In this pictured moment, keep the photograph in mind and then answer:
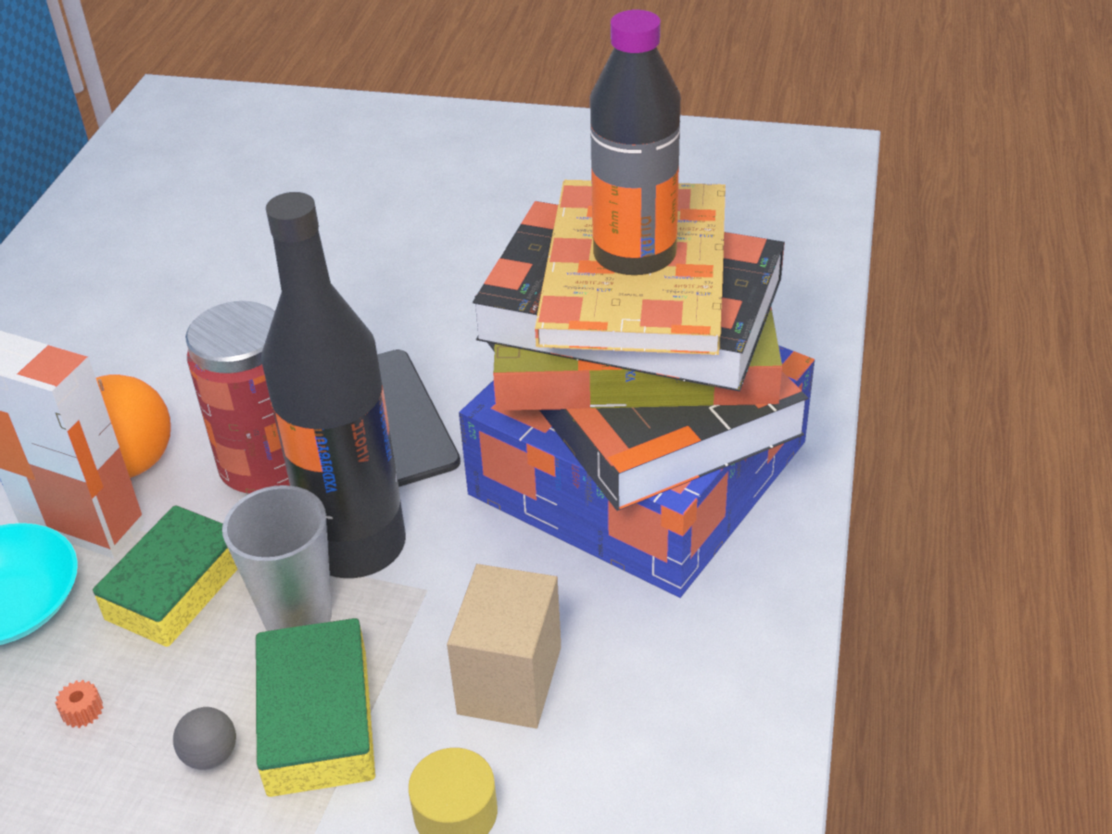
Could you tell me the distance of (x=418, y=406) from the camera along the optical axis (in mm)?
1151

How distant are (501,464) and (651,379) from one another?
146 mm

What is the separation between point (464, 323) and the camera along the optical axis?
48.90 inches

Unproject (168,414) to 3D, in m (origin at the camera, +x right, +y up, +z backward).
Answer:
(-0.306, 0.002, -1.102)

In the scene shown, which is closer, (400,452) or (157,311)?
(400,452)

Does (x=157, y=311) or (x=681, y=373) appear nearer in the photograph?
(x=681, y=373)

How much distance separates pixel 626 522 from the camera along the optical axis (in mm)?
984

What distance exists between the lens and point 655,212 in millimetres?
910

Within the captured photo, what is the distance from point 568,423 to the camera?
38.34 inches

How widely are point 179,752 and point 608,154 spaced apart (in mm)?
468

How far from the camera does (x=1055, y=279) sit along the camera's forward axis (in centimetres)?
225.3

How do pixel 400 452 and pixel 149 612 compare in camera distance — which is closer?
pixel 149 612

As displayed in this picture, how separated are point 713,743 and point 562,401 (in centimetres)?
25.0

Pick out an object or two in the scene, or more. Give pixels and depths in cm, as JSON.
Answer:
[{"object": "cup", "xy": [288, 576], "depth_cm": 92.4}, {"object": "sponge", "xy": [312, 708], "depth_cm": 89.7}]

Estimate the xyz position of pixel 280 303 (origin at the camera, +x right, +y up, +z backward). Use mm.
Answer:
(-176, 72, -892)

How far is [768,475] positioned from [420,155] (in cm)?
58.3

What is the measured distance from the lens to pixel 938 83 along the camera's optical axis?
2.722 m

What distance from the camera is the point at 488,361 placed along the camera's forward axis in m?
1.202
